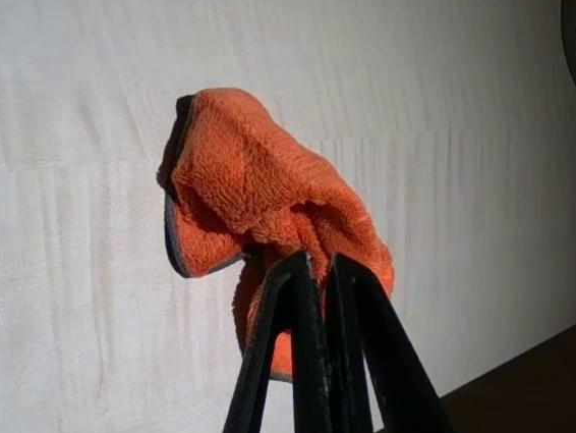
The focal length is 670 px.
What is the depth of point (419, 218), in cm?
49.4
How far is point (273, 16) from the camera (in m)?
0.387
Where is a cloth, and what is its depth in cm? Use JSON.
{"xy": [258, 180], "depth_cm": 30.7}
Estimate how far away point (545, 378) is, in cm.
84.7
